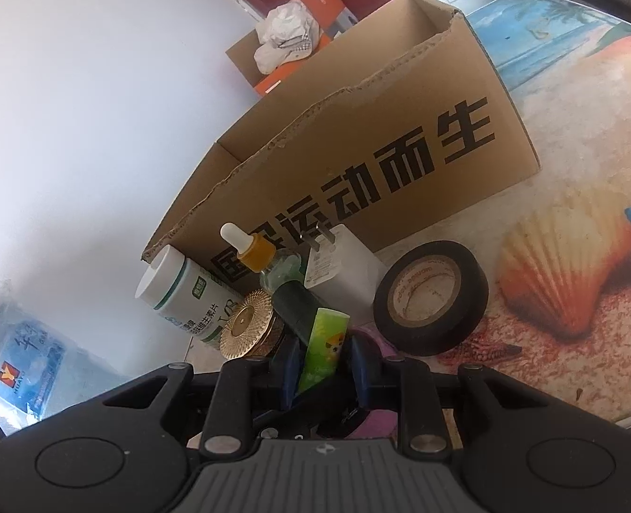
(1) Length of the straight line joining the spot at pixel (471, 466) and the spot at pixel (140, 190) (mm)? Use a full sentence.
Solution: The distance separating the spot at pixel (471, 466) and the spot at pixel (140, 190) is roughly 1086 mm.
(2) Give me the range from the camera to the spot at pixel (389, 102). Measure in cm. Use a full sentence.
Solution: The spot at pixel (389, 102) is at a depth of 16.3 cm.
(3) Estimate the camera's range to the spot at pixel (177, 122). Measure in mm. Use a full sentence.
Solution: In camera coordinates, the spot at pixel (177, 122) has a depth of 1128 mm.
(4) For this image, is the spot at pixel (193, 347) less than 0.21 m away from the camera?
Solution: nope
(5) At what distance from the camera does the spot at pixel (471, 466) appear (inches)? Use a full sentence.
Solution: Measured from the camera, the spot at pixel (471, 466) is 1.9 in away.
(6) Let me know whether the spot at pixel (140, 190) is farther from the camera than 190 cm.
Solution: nope
